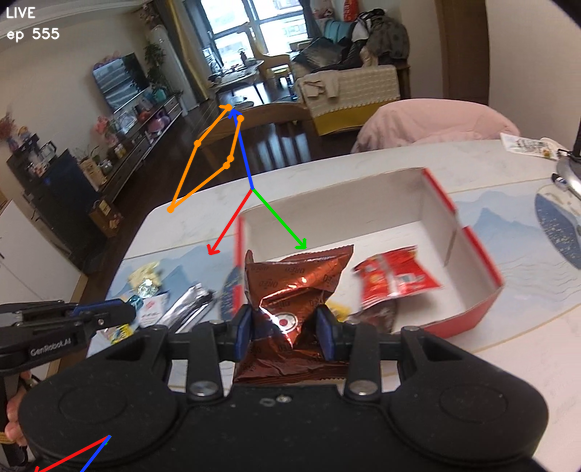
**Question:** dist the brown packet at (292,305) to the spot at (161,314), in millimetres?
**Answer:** distance from the brown packet at (292,305) to the spot at (161,314) is roughly 368 millimeters

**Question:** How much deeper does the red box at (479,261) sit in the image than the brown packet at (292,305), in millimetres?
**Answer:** Along the optical axis, the red box at (479,261) is offset behind the brown packet at (292,305) by 107 millimeters.

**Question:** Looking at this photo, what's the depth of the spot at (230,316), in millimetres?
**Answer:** The spot at (230,316) sits 392 millimeters from the camera.

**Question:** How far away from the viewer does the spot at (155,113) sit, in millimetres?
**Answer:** From where the picture was taken, the spot at (155,113) is about 3112 millimeters away.

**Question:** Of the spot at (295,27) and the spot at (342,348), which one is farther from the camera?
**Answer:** When the spot at (342,348) and the spot at (295,27) are compared by camera distance, the farther is the spot at (295,27).

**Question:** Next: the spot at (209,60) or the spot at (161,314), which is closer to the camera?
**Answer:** Of the spot at (209,60) and the spot at (161,314), the one in front from the camera's view is the spot at (161,314).

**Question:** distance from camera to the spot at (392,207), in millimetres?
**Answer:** Looking through the camera, the spot at (392,207) is about 388 millimeters away.

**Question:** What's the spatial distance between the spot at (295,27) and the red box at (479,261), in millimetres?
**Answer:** The spot at (295,27) and the red box at (479,261) are 4931 millimeters apart.

